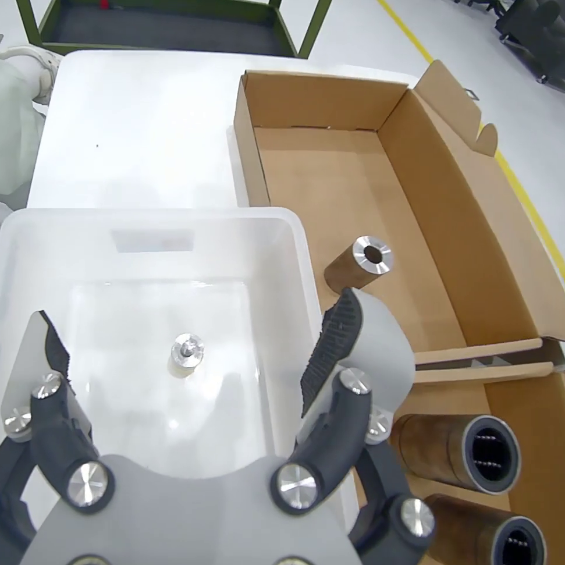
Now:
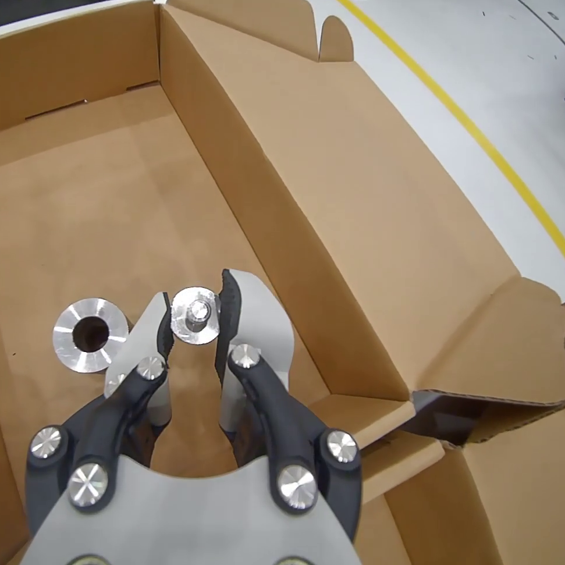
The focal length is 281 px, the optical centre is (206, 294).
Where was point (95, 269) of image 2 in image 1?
[333, 230]
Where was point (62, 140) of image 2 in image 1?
[314, 148]
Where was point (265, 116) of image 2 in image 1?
[468, 175]
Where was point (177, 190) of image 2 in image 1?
[385, 201]
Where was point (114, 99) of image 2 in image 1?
[347, 133]
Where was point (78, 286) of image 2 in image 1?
[322, 237]
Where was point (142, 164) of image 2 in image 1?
[364, 178]
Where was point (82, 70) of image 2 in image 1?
[344, 110]
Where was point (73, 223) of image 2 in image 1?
[320, 199]
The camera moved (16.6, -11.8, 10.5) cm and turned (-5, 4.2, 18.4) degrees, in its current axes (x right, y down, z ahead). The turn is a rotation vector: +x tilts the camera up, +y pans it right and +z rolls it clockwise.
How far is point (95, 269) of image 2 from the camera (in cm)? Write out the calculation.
In image 1: (333, 230)
Lens distortion: small
Corrected for the turn = (333, 230) rotated by (5, -4.2, -18.4) degrees = (282, 172)
Parallax in x = 282 - 95 = 187 px
Pixels from centre = 282 - 206 = 76 px
Depth = (focal length × move right - pixels from centre × move ahead) / parallax = (281 × 16.6 - 76 × 10.5) / 187 = (4664.6 - 798) / 187 = 3866.6 / 187 = 20.7 cm
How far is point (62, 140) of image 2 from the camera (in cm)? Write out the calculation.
In image 1: (314, 148)
Lens distortion: small
Corrected for the turn = (314, 148) rotated by (5, -4.2, -18.4) degrees = (240, 94)
Parallax in x = 240 - 62 = 178 px
Pixels from centre = 240 - 206 = 34 px
Depth = (focal length × move right - pixels from centre × move ahead) / parallax = (281 × 16.6 - 34 × 10.5) / 178 = (4664.6 - 357) / 178 = 4307.6 / 178 = 24.2 cm
